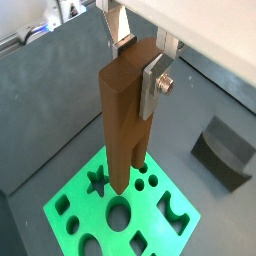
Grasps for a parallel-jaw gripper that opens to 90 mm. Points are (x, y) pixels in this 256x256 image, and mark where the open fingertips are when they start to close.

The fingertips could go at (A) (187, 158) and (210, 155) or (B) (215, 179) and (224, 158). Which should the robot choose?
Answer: B

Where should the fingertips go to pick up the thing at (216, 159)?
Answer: [[219, 182], [226, 159]]

